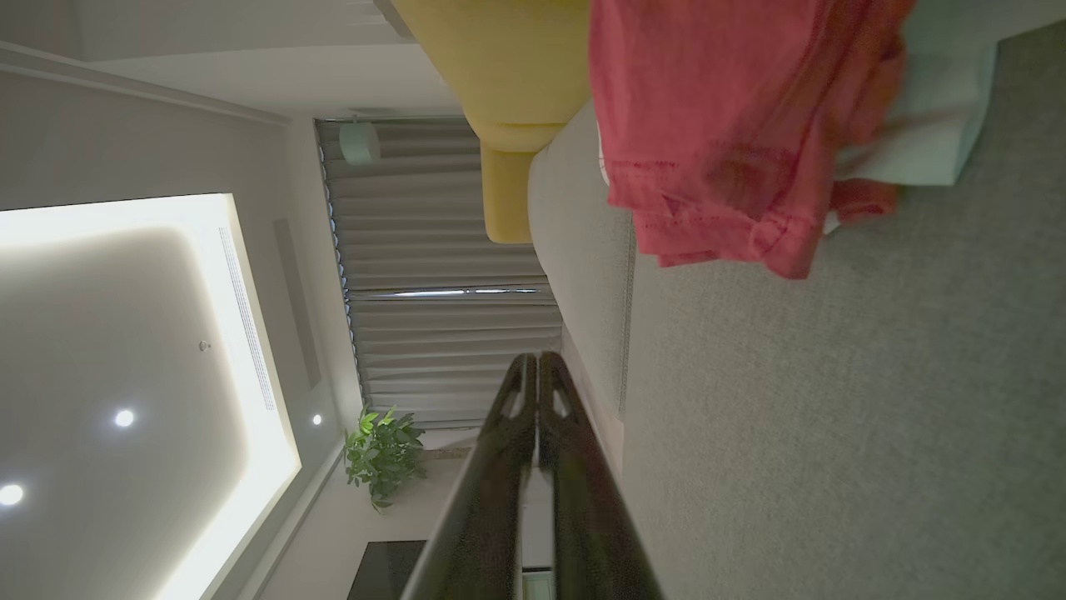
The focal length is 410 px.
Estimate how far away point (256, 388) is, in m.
3.051
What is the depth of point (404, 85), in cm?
219.6
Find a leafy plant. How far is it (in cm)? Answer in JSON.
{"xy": [383, 447], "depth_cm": 335.0}
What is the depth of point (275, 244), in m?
3.199
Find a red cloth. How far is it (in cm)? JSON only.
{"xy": [742, 84], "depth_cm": 11.9}
